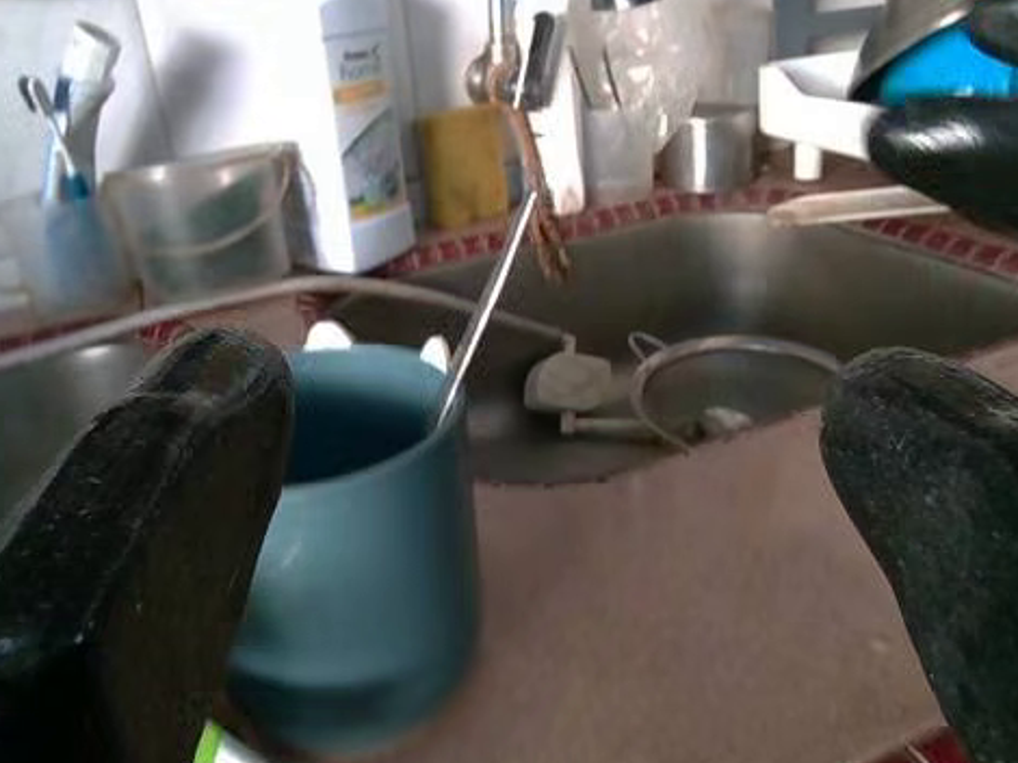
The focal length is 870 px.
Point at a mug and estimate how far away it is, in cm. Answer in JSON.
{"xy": [356, 538], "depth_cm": 20.6}
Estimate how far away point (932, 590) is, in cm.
8.2
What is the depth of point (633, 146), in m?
0.714
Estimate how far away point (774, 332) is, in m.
0.727
